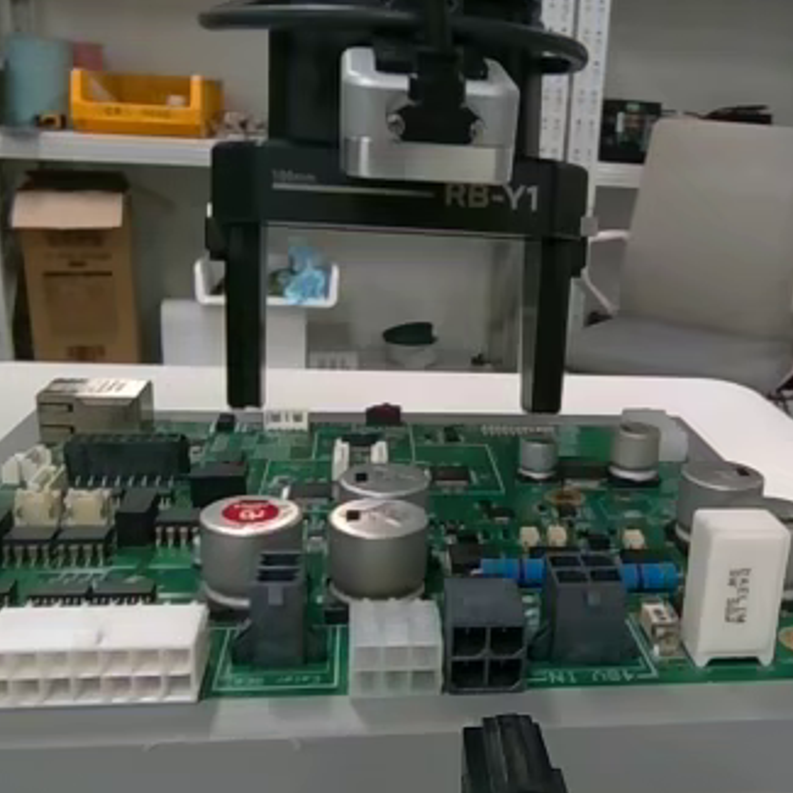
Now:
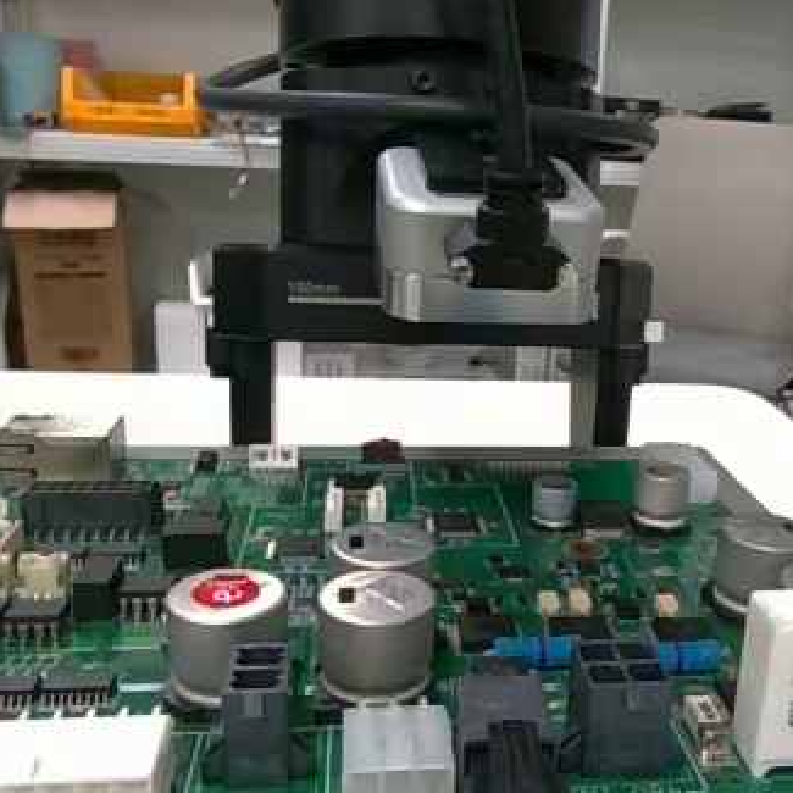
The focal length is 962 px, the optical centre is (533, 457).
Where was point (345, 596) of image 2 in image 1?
[351, 516]
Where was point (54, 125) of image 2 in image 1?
[63, 126]
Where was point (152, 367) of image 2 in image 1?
[159, 361]
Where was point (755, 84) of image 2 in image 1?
[756, 87]
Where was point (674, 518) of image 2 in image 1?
[645, 471]
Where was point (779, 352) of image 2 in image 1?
[778, 351]
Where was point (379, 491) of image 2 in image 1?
[381, 446]
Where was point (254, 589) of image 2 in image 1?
[274, 510]
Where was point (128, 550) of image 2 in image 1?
[159, 492]
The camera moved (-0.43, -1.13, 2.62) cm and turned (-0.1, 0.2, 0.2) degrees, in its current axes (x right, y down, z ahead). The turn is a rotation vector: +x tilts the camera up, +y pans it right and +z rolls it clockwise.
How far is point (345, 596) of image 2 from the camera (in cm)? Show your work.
In image 1: (351, 516)
Lens distortion: small
Without the rotation = (351, 516) rotated by (0.1, -0.2, -0.2) degrees = (348, 515)
Disparity in y = 515 − 596 = -81 px
Pixels from centre = 515 − 457 = 58 px
Depth = (focal length × move down − pixels from centre × move ahead) ÷ disparity = (962 × (-1.13) − 58 × 2.62) ÷ (-81) = (-1087.06 − 151.96) ÷ (-81) = -1239.02 ÷ (-81) = 15.3 cm
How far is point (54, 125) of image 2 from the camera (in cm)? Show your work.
In image 1: (63, 126)
Lens distortion: small
Without the rotation = (63, 126) rotated by (0.1, -0.2, -0.2) degrees = (57, 125)
Disparity in x = 57 − 54 = 3 px, too small to triangulate
Estimated depth ≈ 232.1 cm
